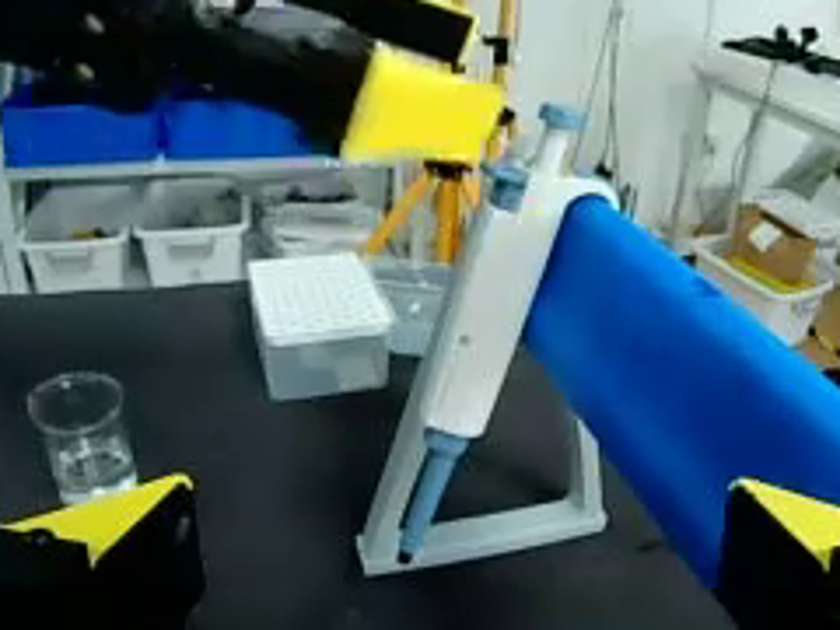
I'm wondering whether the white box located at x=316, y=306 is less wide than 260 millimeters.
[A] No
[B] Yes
B
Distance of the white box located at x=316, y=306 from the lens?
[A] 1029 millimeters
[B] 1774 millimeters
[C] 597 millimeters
C
